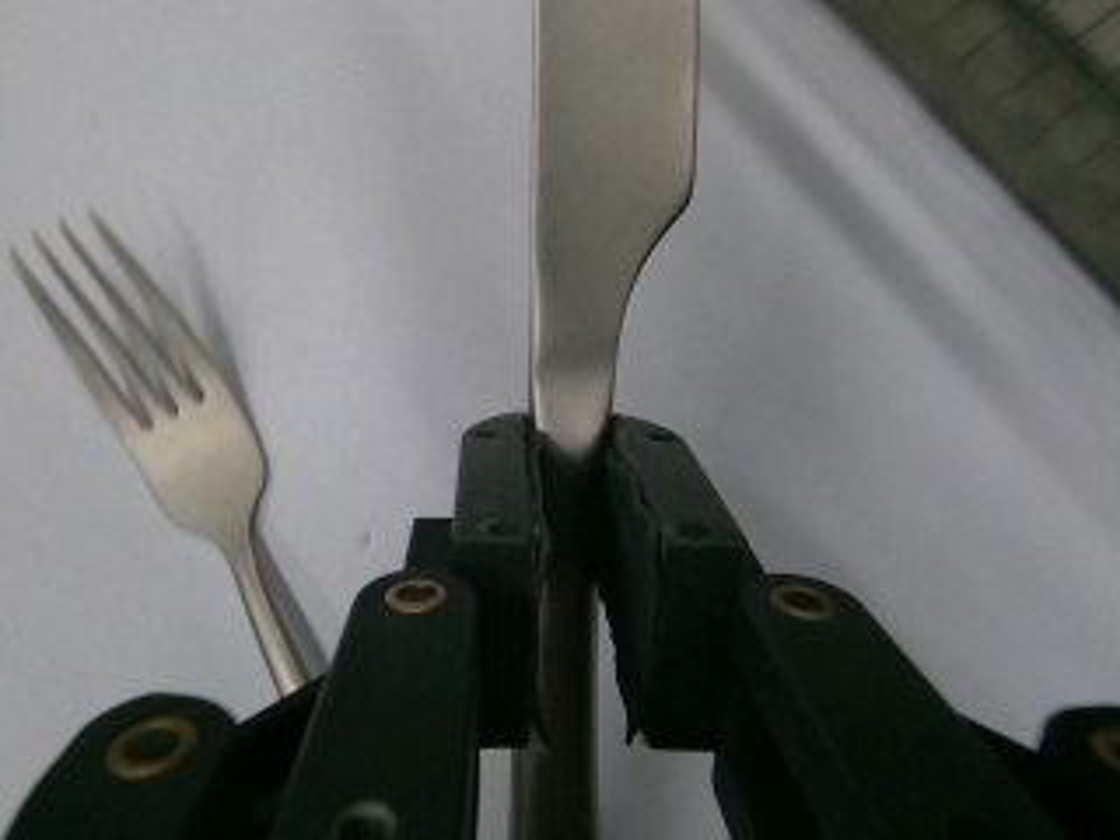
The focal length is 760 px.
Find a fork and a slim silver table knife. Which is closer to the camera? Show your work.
Fork: pixel (173, 411), depth ≈ 15.3 cm
Slim silver table knife: pixel (617, 43), depth ≈ 8.0 cm
Compare the depths: 8.0 < 15.3
Closer: slim silver table knife
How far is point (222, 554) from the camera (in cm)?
14.6
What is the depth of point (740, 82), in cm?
16.0
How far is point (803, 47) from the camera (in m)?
0.161
